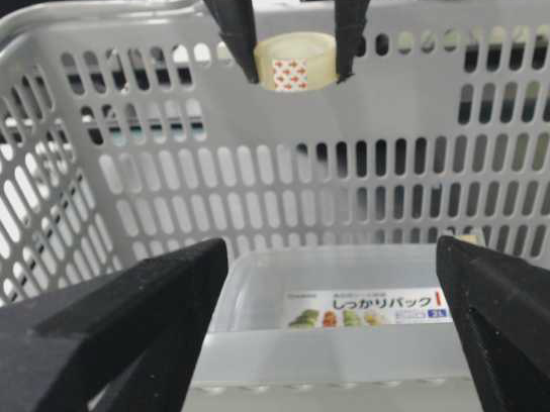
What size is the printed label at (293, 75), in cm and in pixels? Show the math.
True size ≈ 1.1 cm
Opposite edges: (274, 75), (306, 75)
Apparent size = 306 − 274 = 32 px
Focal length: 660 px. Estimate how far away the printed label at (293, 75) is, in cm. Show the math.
Distance = focal length × true size / apparent size = 660 × 1.1 / 32 = 22.7 cm
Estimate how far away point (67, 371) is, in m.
0.081
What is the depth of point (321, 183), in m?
0.409
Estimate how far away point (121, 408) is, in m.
0.117
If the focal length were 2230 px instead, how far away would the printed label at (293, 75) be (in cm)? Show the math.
Distance = focal length × true size / apparent size = 2230 × 1.1 / 32 = 76.7 cm
